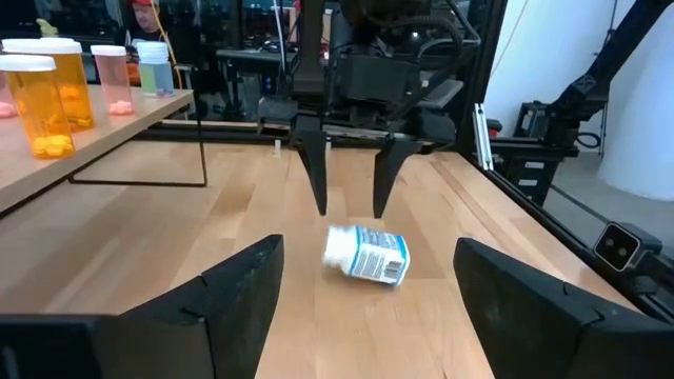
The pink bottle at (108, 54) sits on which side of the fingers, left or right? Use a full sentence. Relative to the end effector, the pink bottle at (108, 54) falls on the left.
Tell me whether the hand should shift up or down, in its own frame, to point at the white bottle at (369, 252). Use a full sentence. To aim directly at the white bottle at (369, 252), the end effector must shift, in its own frame, down.
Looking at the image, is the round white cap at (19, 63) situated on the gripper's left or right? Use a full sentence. With the gripper as reference, the round white cap at (19, 63) sits to the left.
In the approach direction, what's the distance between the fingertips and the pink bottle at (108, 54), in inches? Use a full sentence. Ignoring sideways offset, the pink bottle at (108, 54) is ahead of the fingertips along the gripper's axis by 10.4in.
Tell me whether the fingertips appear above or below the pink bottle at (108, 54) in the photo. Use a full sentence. The fingertips appear below the pink bottle at (108, 54) in the photo.
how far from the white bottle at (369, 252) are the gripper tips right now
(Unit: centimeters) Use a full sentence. From the end effector fingertips to the white bottle at (369, 252) it is 21.7cm.
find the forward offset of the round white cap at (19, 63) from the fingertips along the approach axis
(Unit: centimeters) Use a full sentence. The fingertips would draw level with the round white cap at (19, 63) after a forward move of 12.7cm.
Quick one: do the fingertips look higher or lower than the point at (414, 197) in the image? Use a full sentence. In the image, the fingertips appear lower than the point at (414, 197).
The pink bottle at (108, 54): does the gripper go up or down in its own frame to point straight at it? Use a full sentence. In the gripper's own frame, the vertical direction toward the pink bottle at (108, 54) is up.
